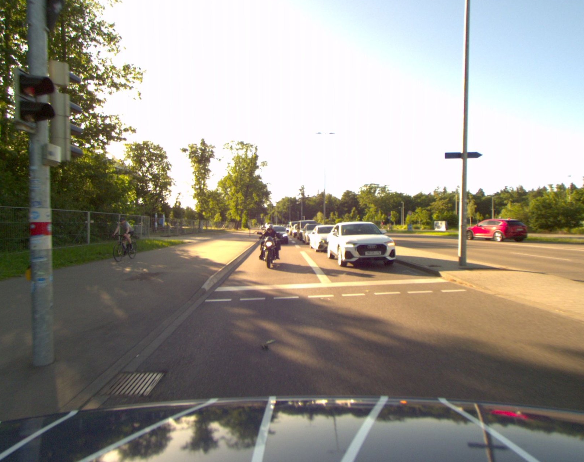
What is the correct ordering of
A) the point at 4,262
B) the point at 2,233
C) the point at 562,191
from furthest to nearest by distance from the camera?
the point at 562,191 > the point at 2,233 > the point at 4,262

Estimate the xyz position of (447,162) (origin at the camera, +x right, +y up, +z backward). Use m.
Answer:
(4.58, 2.04, -10.12)

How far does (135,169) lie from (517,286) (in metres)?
74.2

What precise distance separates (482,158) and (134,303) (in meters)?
10.2

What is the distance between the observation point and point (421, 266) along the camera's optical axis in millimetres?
10829

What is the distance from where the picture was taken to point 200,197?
6945 cm

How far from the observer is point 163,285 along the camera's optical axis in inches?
329

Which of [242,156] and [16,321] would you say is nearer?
[16,321]

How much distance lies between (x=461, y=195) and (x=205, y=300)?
7.84m

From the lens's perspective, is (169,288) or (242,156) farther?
(242,156)

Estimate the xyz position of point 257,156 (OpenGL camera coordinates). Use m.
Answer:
(-8.31, 17.19, -76.16)

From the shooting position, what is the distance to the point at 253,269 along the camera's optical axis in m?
12.4

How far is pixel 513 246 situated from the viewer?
19396mm

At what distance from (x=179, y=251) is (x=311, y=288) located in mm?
11647

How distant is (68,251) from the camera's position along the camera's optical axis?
46.3 feet

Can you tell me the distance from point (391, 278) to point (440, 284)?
1295 mm

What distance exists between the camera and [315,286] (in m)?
8.46

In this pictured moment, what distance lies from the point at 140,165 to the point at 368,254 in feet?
239

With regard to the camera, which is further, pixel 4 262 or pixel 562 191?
pixel 562 191

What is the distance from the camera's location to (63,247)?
16.5 metres

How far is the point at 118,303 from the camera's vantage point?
6688mm

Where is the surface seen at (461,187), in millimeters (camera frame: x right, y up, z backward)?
(4883, 1269, -9945)

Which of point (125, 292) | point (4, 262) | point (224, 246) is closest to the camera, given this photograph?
point (125, 292)
